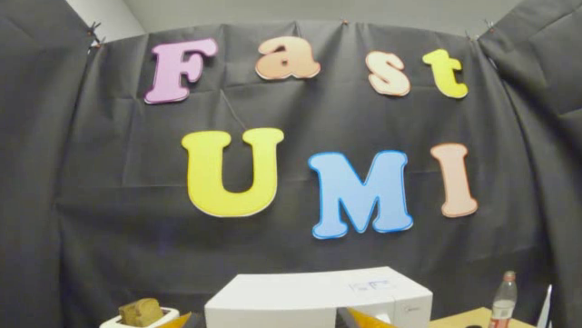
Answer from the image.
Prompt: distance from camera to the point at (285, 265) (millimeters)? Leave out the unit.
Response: 918

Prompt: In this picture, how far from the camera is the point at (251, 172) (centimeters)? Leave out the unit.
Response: 100.0

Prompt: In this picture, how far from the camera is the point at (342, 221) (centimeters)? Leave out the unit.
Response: 97.9

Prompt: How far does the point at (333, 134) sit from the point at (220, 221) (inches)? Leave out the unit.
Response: 21.1

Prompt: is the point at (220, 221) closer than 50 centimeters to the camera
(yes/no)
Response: No

